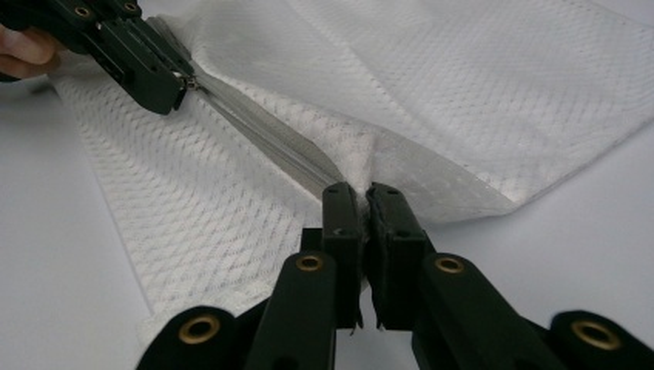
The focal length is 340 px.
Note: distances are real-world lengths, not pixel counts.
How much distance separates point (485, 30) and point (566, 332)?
0.797ft

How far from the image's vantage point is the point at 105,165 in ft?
0.602

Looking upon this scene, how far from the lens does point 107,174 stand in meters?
0.179

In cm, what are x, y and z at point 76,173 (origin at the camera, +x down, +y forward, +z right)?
(-0.6, 18.6, -14.0)

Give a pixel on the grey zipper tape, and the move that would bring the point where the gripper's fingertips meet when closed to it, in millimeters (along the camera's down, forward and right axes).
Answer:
(262,131), offset (-30, 34, -37)

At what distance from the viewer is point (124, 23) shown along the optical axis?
0.159m

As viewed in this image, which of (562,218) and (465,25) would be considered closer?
(562,218)

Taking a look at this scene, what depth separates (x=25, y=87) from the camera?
24.2 centimetres

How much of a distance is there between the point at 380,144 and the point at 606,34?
214mm

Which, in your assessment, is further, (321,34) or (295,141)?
(321,34)

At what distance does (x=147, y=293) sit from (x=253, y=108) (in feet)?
0.277

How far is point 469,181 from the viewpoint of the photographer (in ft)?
0.463

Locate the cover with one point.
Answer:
(463, 93)

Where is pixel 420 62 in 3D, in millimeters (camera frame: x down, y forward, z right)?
(-83, 226, 63)

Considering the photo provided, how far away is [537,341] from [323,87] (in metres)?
0.187

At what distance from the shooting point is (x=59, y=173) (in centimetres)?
18.7

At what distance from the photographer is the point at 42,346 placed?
0.431ft

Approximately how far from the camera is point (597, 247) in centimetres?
13.8

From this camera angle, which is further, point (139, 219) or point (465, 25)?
point (465, 25)
